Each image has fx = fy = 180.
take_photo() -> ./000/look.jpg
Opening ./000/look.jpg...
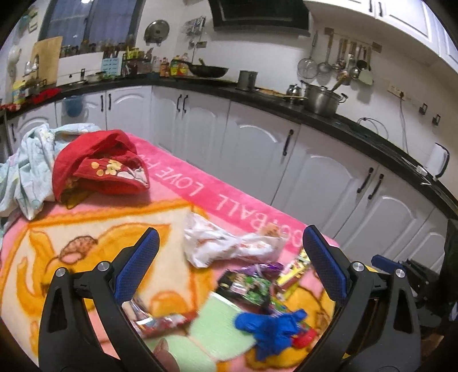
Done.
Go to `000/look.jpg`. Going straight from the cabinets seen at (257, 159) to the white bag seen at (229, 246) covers 28 inches.
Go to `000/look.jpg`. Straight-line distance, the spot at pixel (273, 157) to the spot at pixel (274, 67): 32 inches.
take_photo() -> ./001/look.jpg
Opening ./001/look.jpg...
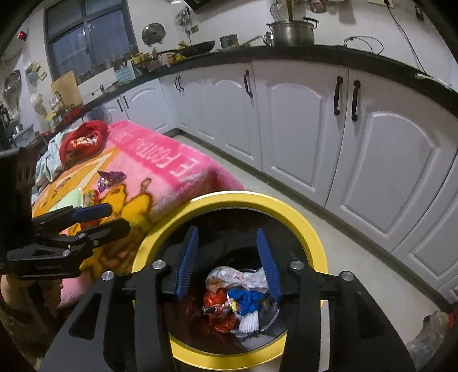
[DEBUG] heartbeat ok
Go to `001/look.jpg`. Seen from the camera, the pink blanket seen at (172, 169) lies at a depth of 12 inches.
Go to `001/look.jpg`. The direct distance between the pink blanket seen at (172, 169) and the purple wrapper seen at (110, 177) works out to 6 inches.
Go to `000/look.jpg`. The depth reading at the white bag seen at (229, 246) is 9 inches.
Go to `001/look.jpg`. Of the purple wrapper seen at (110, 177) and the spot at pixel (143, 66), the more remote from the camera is the spot at pixel (143, 66).
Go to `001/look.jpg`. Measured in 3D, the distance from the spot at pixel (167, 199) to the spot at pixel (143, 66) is 82 inches.
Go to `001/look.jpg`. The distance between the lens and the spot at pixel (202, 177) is 12 inches.
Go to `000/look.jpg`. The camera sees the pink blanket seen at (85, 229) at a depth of 9 inches.
